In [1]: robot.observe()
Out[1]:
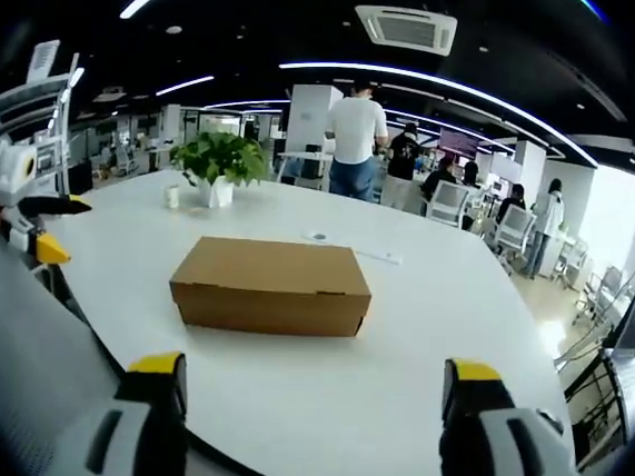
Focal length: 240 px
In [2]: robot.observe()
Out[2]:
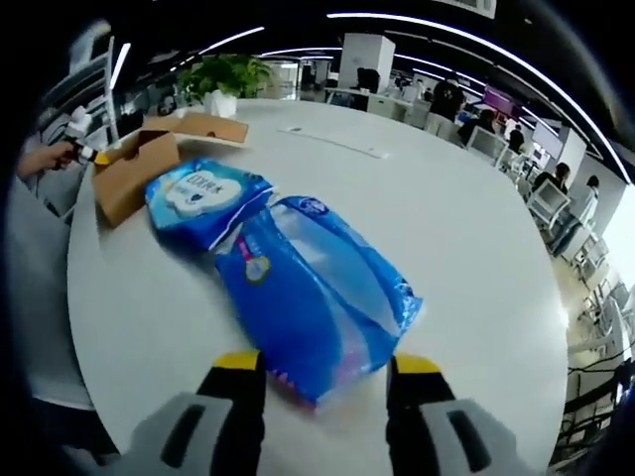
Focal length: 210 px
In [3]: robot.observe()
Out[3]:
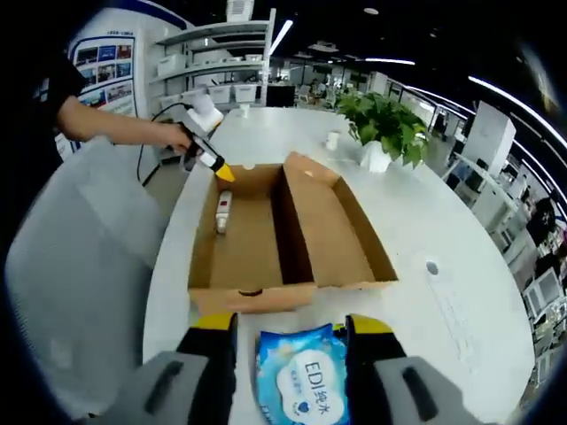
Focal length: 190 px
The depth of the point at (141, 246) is 0.29 meters.
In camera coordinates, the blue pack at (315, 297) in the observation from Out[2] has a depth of 0.10 meters.
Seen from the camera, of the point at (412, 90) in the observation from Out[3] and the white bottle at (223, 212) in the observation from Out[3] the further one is the point at (412, 90) in the observation from Out[3].
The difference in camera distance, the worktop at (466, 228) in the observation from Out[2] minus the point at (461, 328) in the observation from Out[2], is 0.11 meters.
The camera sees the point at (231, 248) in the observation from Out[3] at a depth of 0.34 meters.
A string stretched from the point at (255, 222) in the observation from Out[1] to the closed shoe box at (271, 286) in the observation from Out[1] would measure 0.48 meters.
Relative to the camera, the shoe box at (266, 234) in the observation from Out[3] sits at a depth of 0.37 meters.
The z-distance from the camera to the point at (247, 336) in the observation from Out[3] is 0.23 meters.
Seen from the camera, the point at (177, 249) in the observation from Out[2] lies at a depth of 0.18 meters.
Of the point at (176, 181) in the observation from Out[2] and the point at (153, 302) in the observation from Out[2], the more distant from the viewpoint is the point at (176, 181) in the observation from Out[2].
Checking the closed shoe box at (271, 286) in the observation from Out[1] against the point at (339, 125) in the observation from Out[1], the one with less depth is the closed shoe box at (271, 286) in the observation from Out[1].
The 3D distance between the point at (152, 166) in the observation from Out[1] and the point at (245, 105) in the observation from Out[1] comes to 3.07 meters.
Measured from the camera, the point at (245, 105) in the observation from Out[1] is 5.68 meters away.
